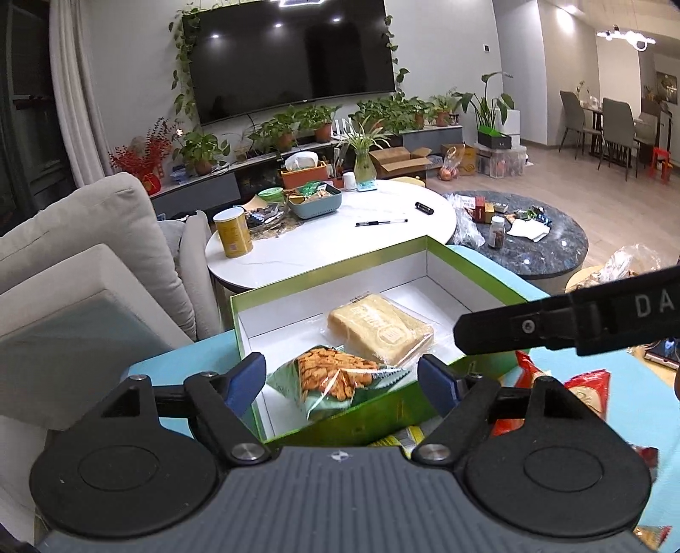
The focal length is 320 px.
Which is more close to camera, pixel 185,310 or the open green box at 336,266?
the open green box at 336,266
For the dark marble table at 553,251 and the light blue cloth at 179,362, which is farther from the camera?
the dark marble table
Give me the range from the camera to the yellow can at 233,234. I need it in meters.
0.791m
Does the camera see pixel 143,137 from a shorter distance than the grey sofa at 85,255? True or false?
false
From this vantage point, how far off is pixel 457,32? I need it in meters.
2.190m
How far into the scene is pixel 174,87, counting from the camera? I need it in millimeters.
1717mm
